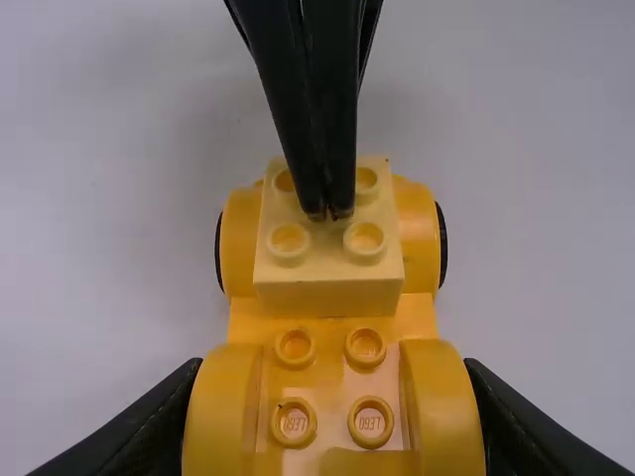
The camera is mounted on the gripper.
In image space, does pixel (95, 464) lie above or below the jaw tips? below
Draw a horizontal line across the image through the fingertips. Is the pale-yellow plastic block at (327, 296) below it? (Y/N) N
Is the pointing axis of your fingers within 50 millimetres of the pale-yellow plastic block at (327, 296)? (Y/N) Y
